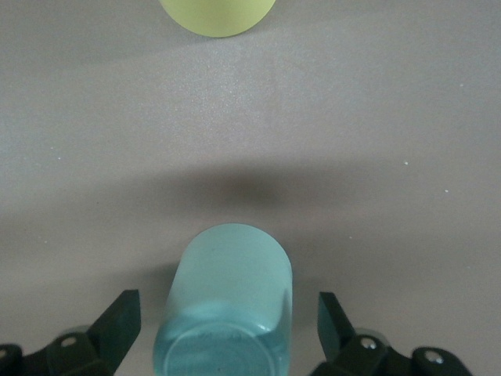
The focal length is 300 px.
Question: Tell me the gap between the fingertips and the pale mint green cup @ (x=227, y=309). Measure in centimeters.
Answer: ~5.1 cm

